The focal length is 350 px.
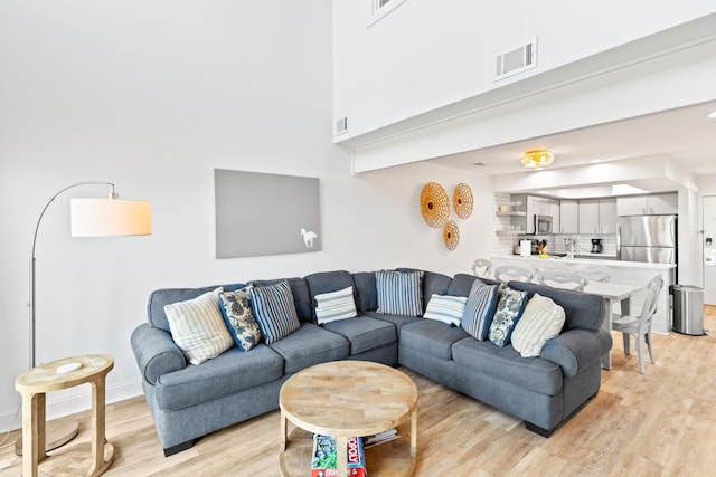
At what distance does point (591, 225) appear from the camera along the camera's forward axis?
23.3 ft

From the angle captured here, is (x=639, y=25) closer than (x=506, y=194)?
Yes

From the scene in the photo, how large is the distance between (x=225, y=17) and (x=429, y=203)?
11.3 feet

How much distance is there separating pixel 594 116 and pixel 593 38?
0.49 meters

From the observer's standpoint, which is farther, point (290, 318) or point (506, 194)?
point (506, 194)

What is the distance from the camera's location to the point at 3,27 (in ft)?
7.92

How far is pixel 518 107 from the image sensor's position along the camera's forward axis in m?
2.66

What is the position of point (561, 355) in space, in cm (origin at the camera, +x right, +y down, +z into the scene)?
(140, 81, 239)

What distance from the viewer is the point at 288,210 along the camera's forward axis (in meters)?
3.74

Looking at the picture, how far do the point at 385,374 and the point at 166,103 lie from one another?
2.90 meters

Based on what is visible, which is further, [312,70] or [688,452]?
[312,70]

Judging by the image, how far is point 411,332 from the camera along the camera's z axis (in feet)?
10.7

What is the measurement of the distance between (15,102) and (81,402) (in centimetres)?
229

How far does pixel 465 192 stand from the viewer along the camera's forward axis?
231 inches

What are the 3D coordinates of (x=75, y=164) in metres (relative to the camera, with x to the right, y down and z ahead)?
(-2.17, -0.57, 2.67)

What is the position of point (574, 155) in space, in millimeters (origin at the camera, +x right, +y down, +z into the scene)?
(2670, -1021, 4289)

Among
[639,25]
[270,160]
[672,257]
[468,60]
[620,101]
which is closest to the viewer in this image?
[639,25]

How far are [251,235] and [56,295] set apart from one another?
1.56 m

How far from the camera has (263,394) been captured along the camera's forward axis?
2539mm

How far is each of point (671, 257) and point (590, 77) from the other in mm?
5408

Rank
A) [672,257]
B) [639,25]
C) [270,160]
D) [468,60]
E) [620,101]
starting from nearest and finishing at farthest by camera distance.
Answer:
[639,25]
[620,101]
[468,60]
[270,160]
[672,257]

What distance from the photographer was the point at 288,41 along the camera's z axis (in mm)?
3783

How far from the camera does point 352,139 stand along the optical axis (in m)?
3.93
